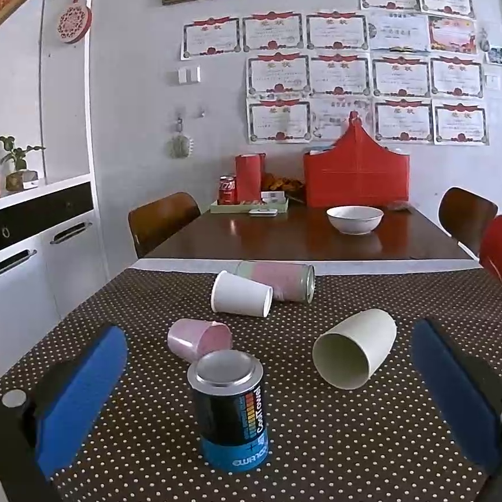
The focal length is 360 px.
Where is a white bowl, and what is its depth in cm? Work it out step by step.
Pixel: (354, 221)
Endpoints: (329, 220), (380, 220)
Size in pixels = 380 − 329 = 51 px
Physical size ≈ 15.0 cm
Distance = focal length × physical size / size in pixels = 360 × 15.0 / 51 = 105.9 cm
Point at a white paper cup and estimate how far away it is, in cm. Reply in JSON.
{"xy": [348, 354], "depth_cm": 43.3}
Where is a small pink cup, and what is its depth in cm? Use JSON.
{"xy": [191, 338], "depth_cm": 42.6}
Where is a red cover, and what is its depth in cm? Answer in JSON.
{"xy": [358, 171], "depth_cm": 133.1}
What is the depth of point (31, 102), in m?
1.543
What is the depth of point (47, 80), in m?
1.570
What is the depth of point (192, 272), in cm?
77.9
